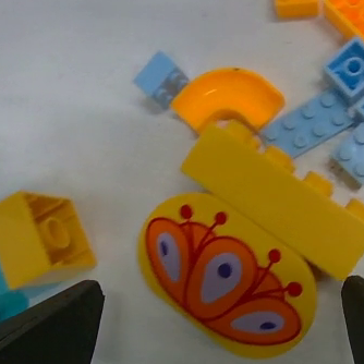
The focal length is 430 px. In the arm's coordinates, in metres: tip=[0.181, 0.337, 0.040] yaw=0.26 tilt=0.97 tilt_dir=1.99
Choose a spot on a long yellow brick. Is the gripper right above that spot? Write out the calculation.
Long yellow brick: at (284, 201)
Spot straight below the gripper: (221, 287)
Error right in the image ~ 0.024 m
Error up in the image ~ 0.027 m
Image right, in the arm's axes = (cos(yaw), sin(yaw)) = (cos(0.26), sin(0.26)) = (0.966, 0.257)
Image up, in the arm's axes = (-sin(yaw), cos(yaw)) = (-0.257, 0.966)
Move = error right * image right + error up * image up = 0.024 * (0.966, 0.257) + 0.027 * (-0.257, 0.966) = (0.016, 0.032) m
Goal = tip + move = (0.181, 0.337) + (0.016, 0.032) = (0.197, 0.369) m
Length of the move = sqrt(0.016**2 + 0.032**2) = 0.036 m
Lined up (within 0.02 m)? 0.036 >= 0.02, so no
